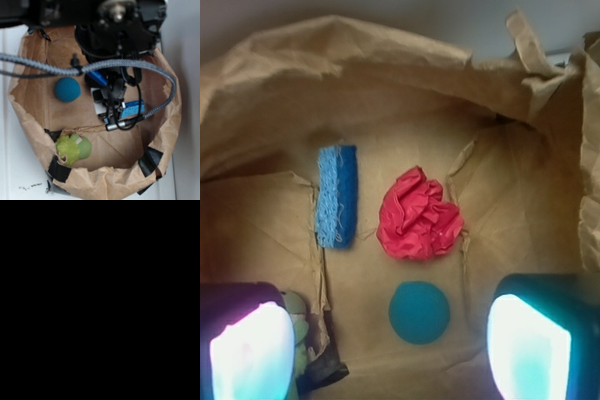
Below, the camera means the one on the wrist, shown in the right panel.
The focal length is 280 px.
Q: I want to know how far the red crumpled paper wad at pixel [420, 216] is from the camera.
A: Looking through the camera, the red crumpled paper wad at pixel [420, 216] is about 0.168 m away.
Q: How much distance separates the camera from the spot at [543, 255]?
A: The estimated depth of the spot at [543, 255] from the camera is 0.199 m.
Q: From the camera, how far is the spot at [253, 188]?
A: From the viewpoint of this photo, the spot at [253, 188] is 0.199 m away.
